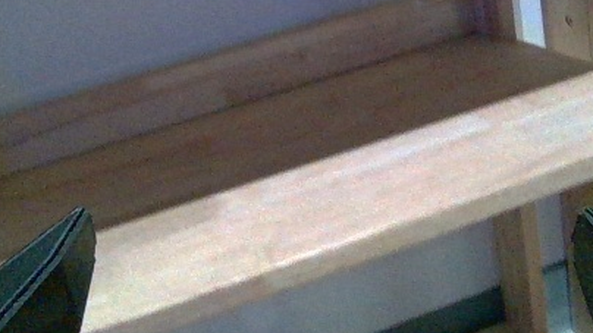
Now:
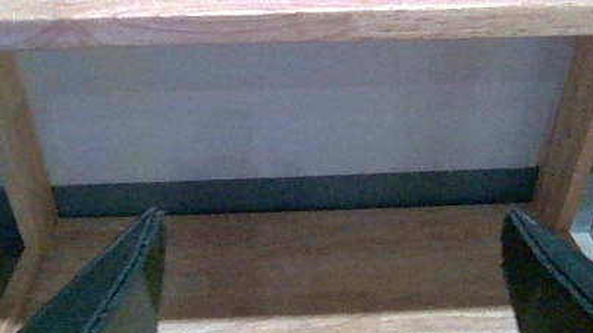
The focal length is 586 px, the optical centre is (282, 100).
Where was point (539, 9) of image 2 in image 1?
[415, 221]
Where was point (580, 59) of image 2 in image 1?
hidden
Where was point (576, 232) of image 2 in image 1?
out of view
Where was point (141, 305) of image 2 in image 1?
on the gripper
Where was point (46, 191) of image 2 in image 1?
out of view
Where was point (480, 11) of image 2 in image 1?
[368, 238]
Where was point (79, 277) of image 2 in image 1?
on the gripper
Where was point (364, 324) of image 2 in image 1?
out of view
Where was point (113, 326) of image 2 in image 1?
on the gripper
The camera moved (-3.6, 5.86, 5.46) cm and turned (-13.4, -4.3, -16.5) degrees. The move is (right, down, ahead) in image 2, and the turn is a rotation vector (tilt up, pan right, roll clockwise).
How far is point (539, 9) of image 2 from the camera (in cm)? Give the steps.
In image 1: (415, 221)
Lens distortion: small
Corrected for the turn = (415, 221) rotated by (13.4, 4.3, 16.5) degrees = (437, 124)
Shift in y = 124 - 9 = 115 px
Pixels from centre = 124 - 100 = 24 px
Depth = (focal length * move down - pixels from centre * move ahead) / shift = (586 * 5.86 - 24 * 5.46) / 115 = (3433.96 - 131.04) / 115 = 3302.92 / 115 = 28.7 cm
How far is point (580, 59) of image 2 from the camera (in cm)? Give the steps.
In image 1: hidden, so can't triangulate
Depth by eye: about 64.4 cm
